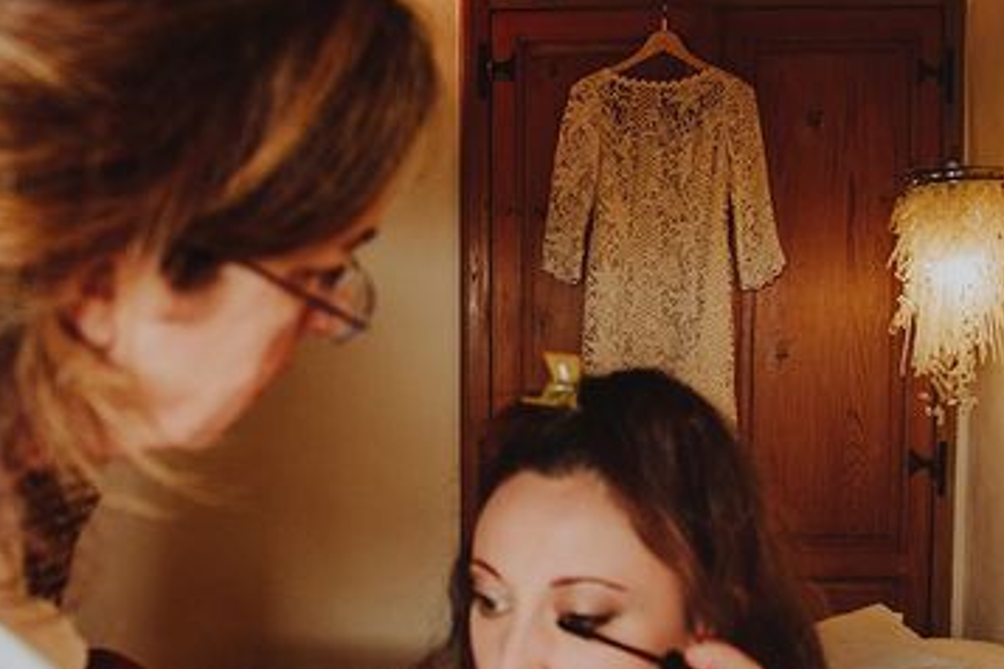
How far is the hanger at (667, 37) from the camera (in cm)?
367.2
